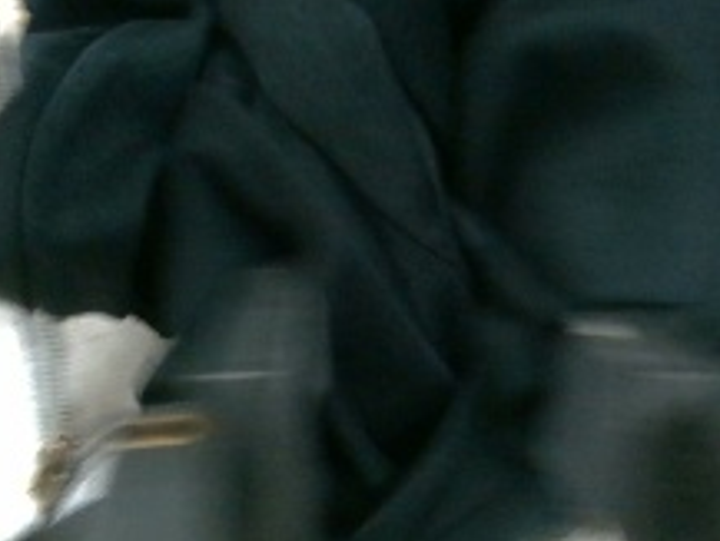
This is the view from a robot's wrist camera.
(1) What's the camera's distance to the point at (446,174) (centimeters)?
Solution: Around 9.8cm.
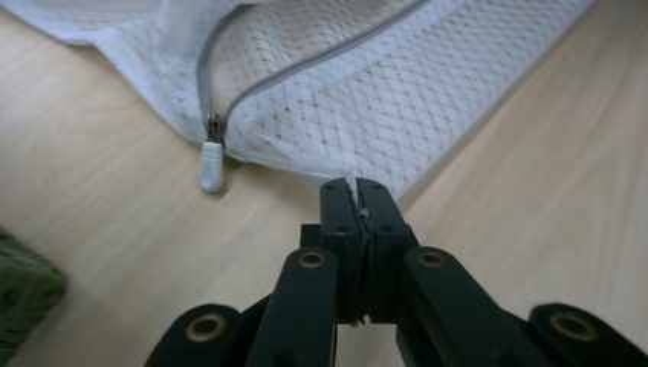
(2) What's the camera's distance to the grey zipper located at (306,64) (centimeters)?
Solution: Around 14.7cm.
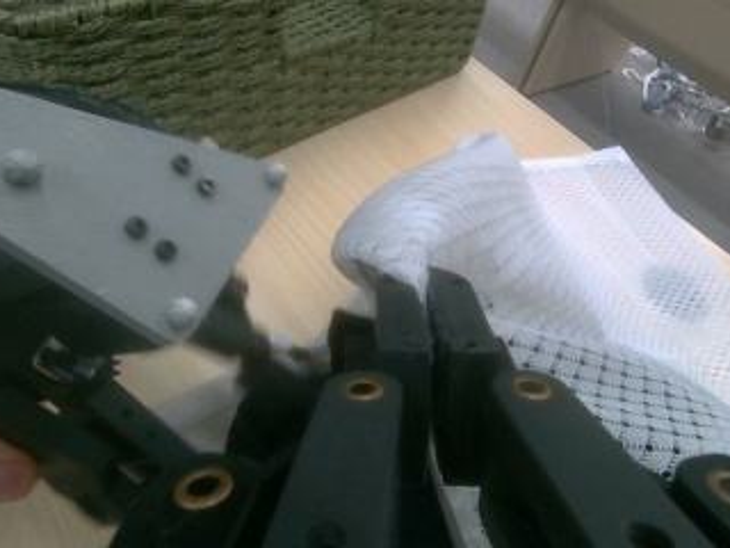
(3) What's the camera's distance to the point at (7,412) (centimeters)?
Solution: Around 12.5cm.
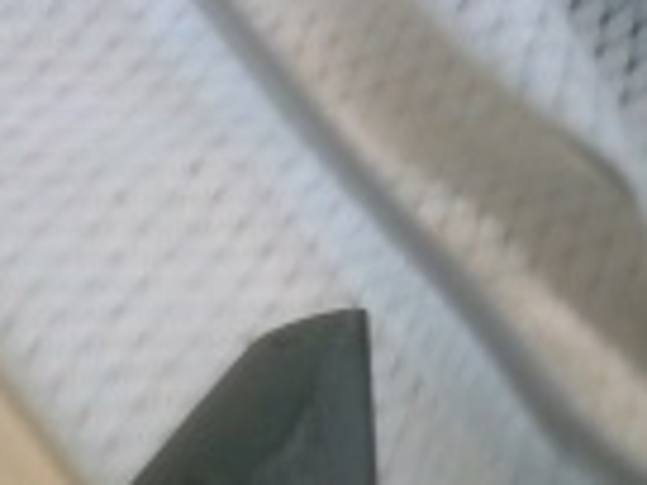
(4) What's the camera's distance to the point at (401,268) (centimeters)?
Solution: Around 17.4cm.
